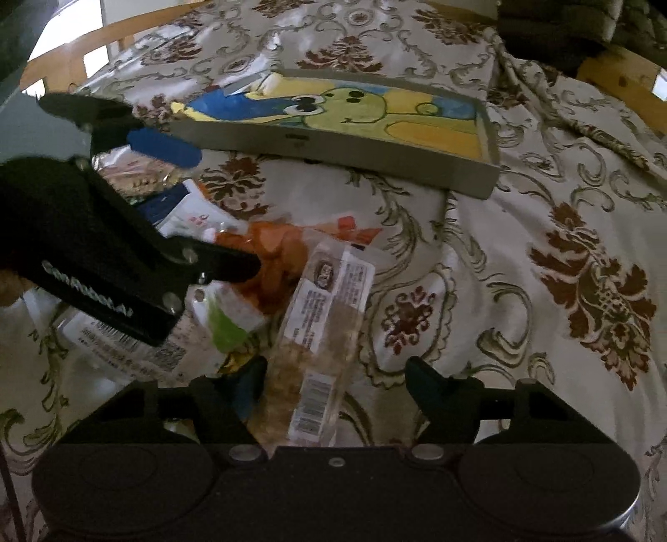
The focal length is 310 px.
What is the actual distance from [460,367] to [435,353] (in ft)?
0.061

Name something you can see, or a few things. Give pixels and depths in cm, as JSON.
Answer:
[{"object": "brown packet", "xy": [134, 175], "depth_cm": 21.6}]

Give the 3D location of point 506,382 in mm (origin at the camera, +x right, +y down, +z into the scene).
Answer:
(94, 53, 150)

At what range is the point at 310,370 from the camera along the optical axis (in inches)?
5.51

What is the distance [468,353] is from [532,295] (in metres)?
0.074

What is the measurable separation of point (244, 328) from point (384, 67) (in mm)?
564

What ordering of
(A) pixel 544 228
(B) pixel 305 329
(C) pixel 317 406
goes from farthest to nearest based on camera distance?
(A) pixel 544 228 → (B) pixel 305 329 → (C) pixel 317 406

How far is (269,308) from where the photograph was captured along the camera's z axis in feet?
0.620

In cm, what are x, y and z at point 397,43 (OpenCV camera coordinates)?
(12.6, -51.0, 49.3)

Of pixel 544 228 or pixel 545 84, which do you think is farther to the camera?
pixel 545 84

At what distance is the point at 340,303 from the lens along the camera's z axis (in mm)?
162

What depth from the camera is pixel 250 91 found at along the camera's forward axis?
402mm

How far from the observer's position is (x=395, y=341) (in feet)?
0.583

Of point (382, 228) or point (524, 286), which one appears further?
point (382, 228)

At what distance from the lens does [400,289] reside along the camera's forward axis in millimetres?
191

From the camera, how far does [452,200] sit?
9.64 inches

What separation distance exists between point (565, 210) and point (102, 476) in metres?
0.374

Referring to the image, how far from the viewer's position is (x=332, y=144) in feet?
0.850
